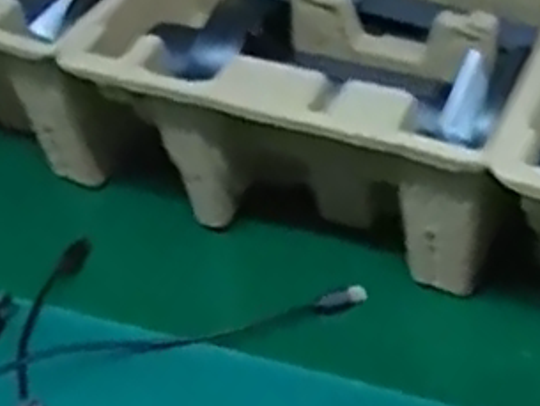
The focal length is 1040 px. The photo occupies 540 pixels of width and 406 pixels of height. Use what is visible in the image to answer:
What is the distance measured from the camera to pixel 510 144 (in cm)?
43.9

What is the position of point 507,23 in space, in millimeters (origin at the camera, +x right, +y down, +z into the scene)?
(121, -91, 523)

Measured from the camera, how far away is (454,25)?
1.670 feet

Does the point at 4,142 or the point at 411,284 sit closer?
the point at 411,284

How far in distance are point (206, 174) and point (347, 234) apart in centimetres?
8.3

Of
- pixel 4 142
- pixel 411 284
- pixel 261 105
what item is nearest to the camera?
pixel 261 105

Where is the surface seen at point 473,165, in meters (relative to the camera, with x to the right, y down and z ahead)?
(0.086, -0.016, 0.436)

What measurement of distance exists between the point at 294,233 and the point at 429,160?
0.452 ft

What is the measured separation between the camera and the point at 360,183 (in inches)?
20.81

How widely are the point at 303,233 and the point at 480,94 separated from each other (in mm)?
131

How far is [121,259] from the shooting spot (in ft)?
1.921

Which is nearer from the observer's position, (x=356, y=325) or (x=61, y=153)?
(x=356, y=325)

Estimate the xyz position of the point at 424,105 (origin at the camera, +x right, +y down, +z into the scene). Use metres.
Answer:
(0.074, -0.047, 0.499)

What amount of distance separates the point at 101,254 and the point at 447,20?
0.229 metres

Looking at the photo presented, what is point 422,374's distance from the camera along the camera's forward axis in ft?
1.695

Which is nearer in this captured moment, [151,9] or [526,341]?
[526,341]

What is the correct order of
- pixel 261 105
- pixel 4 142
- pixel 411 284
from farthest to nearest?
pixel 4 142, pixel 411 284, pixel 261 105

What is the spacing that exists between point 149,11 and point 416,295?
212mm

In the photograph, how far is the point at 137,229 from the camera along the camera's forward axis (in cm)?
58.1

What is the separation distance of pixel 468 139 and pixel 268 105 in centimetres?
9.3

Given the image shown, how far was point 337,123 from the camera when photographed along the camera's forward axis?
18.25 inches

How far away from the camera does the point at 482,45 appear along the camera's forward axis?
0.509 meters

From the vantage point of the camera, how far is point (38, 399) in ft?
1.620
